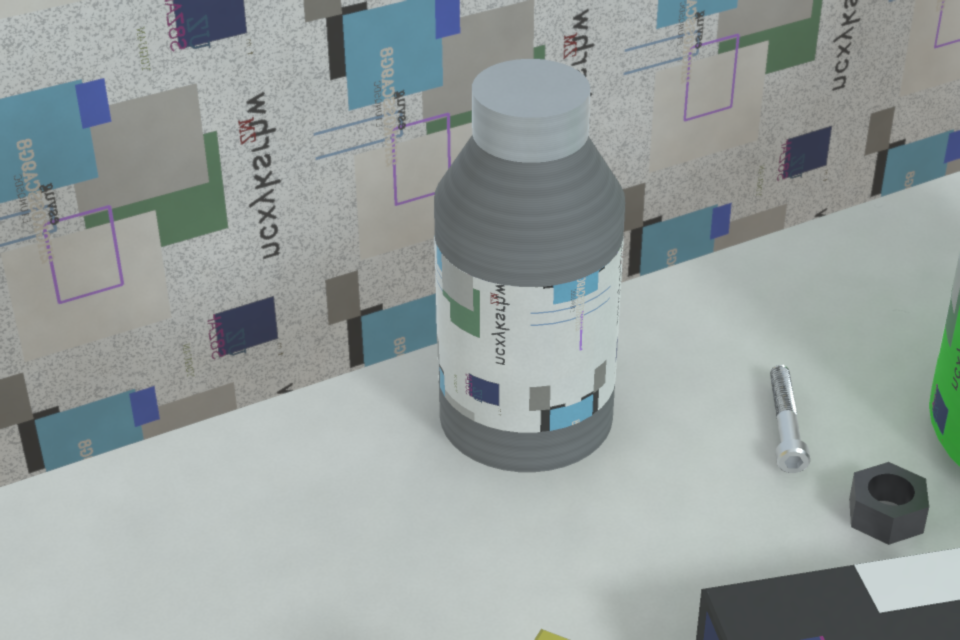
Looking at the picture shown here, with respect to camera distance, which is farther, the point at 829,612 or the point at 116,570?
the point at 116,570

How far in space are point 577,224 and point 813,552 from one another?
0.357 ft

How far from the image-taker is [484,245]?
16.61 inches

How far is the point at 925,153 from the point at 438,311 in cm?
67.3

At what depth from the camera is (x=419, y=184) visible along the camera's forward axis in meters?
0.868

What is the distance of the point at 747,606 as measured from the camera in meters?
0.389

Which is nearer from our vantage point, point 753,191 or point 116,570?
point 116,570

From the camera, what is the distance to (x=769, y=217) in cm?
101.4

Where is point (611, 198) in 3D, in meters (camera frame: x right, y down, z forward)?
(0.034, -0.032, 0.430)

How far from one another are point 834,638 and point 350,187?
509 millimetres

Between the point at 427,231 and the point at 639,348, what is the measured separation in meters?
0.391

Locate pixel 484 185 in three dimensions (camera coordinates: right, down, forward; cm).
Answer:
(0.1, -3.4, 42.1)

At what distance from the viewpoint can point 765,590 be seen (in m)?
0.393

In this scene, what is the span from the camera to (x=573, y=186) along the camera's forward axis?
16.55 inches

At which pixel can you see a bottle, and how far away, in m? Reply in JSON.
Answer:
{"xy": [528, 274], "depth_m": 0.424}

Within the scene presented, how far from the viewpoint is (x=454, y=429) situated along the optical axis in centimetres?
47.0

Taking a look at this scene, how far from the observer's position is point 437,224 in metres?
0.436

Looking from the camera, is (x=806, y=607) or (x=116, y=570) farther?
(x=116, y=570)
